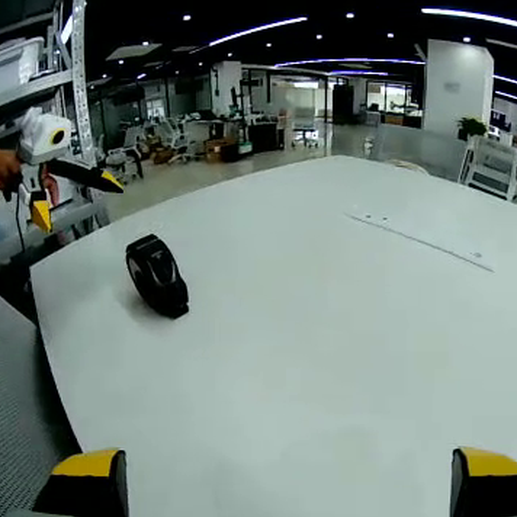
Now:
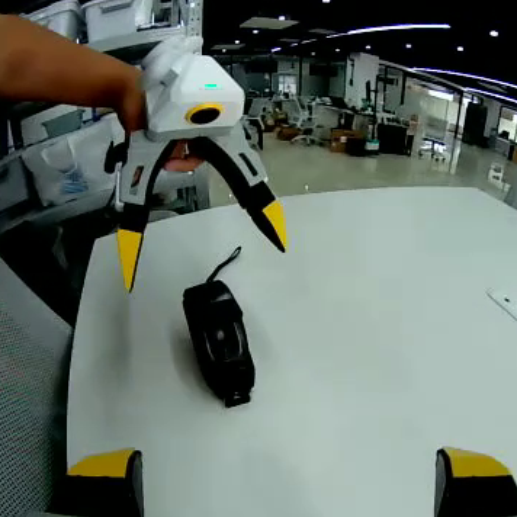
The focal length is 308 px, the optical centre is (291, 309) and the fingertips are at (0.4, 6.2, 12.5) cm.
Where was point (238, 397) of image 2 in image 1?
[180, 310]
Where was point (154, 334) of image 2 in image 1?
[105, 298]
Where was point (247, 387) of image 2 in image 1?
[184, 301]
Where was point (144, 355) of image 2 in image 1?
[101, 313]
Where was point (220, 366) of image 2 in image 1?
[164, 289]
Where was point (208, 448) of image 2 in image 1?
[163, 354]
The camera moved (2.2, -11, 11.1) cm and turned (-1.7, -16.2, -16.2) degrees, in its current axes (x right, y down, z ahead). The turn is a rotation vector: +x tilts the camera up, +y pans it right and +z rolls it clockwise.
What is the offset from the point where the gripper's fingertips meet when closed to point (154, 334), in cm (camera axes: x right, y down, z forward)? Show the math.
In image 1: (105, 298)
Lens distortion: too large to triangulate
Depth by eye ≈ 33.0 cm
Right of the camera ≈ -15.8 cm
Down from the camera ≈ 2.9 cm
From the fingertips = (right, down, depth) - fingertips = (-15.8, 2.9, 33.0) - (0.4, 6.2, 12.5) = (-16.2, -3.3, 20.5) cm
Would closing now pinch that exact spot? no
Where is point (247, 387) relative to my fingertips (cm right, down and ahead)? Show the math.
In image 1: (184, 301)
Lens distortion: small
Corrected for the turn = (184, 301) rotated by (1.7, 16.2, 16.2) degrees = (281, 276)
Parallax in y = 276 - 387 = -111 px
Pixels from centre = 276 - 309 = -33 px
Depth = (focal length × move down - pixels from centre × move ahead) / parallax = (308 × (-11) - (-33) × 11.1) / (-111) = (-3388 - (-366.3)) / (-111) = -3021.7 / (-111) = 27.2 cm
Right of the camera ≈ -4.0 cm
Down from the camera ≈ 7.1 cm
From the fingertips = (right, down, depth) - fingertips = (-4.0, 7.1, 27.2) - (0.4, 6.2, 12.5) = (-4.4, 0.9, 14.7) cm
Would closing now pinch that exact spot? no
